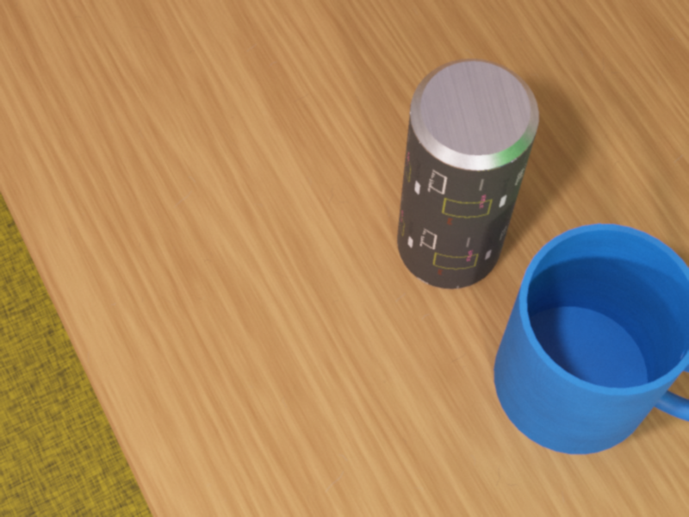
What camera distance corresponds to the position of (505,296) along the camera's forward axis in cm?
60.5

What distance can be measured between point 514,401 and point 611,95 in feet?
0.635

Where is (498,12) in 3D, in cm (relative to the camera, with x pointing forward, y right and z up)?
(67.5, 8.6, 13.7)

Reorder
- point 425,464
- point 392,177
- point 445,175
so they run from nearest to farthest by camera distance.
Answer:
1. point 445,175
2. point 425,464
3. point 392,177

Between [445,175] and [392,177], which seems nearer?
[445,175]

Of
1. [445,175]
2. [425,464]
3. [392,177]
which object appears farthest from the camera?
[392,177]

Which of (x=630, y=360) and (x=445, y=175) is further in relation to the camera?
(x=630, y=360)

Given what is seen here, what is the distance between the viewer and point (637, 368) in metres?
0.585

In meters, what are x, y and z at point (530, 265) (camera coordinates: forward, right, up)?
(0.510, 0.079, -0.003)

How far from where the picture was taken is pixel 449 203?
51.8 cm

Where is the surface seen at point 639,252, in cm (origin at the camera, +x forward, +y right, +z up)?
(52.8, 12.9, 0.2)

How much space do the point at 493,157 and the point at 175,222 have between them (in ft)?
0.659

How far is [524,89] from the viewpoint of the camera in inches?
19.60

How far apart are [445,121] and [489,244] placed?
90mm

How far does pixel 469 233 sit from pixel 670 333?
0.330 ft

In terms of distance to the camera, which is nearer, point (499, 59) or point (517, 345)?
point (517, 345)

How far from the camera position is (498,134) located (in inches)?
19.24

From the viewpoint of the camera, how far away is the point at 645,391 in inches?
19.21

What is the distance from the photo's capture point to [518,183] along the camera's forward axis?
52.2 centimetres

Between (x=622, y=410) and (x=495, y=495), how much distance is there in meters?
0.086

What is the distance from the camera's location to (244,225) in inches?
24.42

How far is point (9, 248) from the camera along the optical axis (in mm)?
1482

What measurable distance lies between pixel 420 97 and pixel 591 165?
0.171 meters
